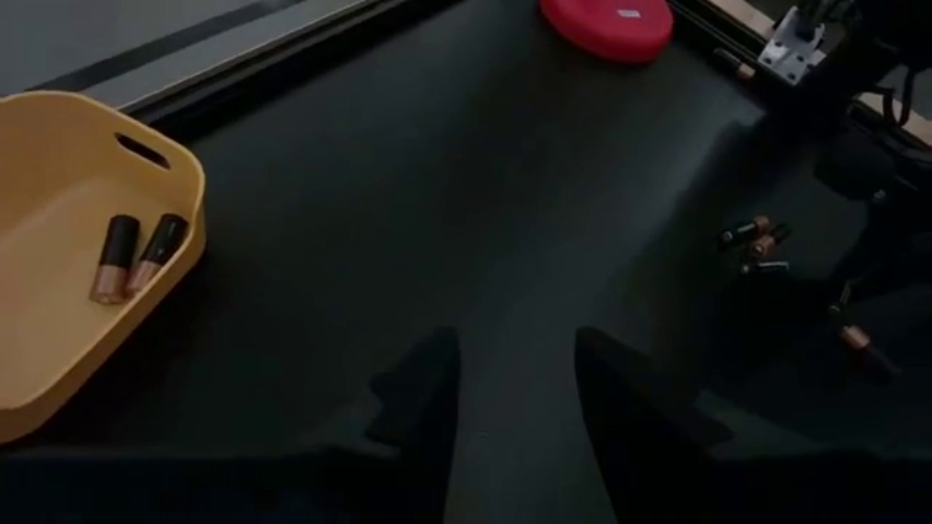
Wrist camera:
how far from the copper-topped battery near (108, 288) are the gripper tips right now 232 millimeters
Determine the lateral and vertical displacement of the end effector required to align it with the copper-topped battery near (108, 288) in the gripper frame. left: 194 millimeters; down: 36 millimeters
